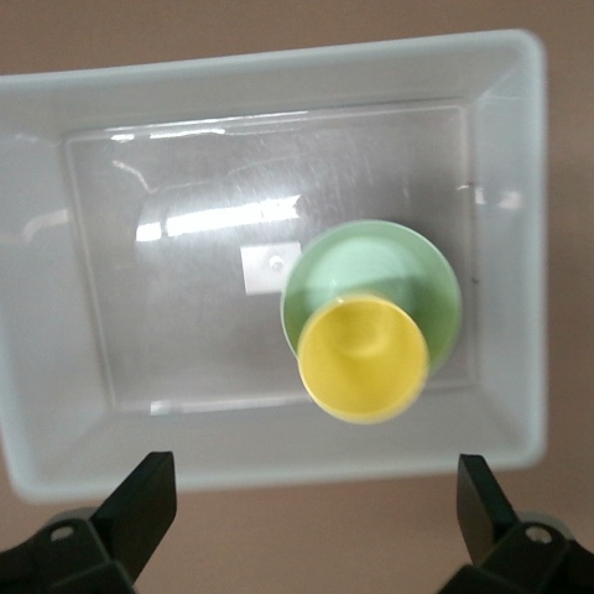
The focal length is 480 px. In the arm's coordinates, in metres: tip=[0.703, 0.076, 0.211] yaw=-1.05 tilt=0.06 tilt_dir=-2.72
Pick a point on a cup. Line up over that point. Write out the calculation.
Cup: at (369, 352)
Spot straight below the gripper: (332, 361)
Offset right in the picture ≈ 0.025 m
Offset up in the picture ≈ 0.003 m
Picture right, in the arm's axes = (cos(yaw), sin(yaw)) = (cos(-1.05), sin(-1.05)) = (0.498, -0.867)
Picture up, in the arm's axes = (-sin(yaw), cos(yaw)) = (0.867, 0.498)
Move = offset right × picture right + offset up × picture up = 0.025 × (0.498, -0.867) + 0.003 × (0.867, 0.498) = (0.015, -0.020) m
Goal = tip + move = (0.703, 0.076) + (0.015, -0.020) = (0.718, 0.056) m
Distance to move = √(0.015² + (-0.020)²) = 0.025 m
Lined up already (within 0.02 m)? 0.025 ≥ 0.02, so no
